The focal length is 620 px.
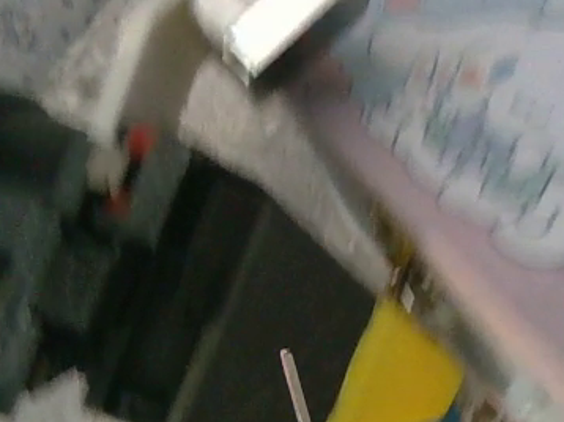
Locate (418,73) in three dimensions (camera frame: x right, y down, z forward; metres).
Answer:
(0.035, -0.035, 0.160)

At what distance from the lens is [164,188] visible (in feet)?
0.415

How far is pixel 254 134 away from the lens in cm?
37.4

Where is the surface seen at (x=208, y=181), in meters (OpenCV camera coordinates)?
(-0.016, -0.006, 0.138)

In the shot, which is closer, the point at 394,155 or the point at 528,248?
the point at 528,248

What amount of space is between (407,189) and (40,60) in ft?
2.110

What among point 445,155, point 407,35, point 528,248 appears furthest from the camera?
point 407,35

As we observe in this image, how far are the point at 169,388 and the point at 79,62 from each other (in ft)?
1.731

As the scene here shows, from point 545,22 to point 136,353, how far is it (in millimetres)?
125

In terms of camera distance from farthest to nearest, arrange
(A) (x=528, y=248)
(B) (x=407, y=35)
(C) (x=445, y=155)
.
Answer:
(B) (x=407, y=35), (C) (x=445, y=155), (A) (x=528, y=248)

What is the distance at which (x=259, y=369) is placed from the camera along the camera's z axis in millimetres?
133

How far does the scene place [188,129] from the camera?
0.422 metres

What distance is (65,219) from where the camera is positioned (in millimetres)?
123

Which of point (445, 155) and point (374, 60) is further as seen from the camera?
point (374, 60)

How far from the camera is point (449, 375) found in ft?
0.497

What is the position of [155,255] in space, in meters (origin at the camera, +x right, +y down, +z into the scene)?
(-0.027, 0.010, 0.136)

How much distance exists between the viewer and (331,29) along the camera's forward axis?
15.4cm

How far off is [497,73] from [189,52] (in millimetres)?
76

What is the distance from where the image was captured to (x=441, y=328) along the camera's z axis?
15.0 cm

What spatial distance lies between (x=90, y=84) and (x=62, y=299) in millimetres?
478

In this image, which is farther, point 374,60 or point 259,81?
point 374,60

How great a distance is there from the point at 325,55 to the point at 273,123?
186 mm

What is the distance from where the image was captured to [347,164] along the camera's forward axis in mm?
159
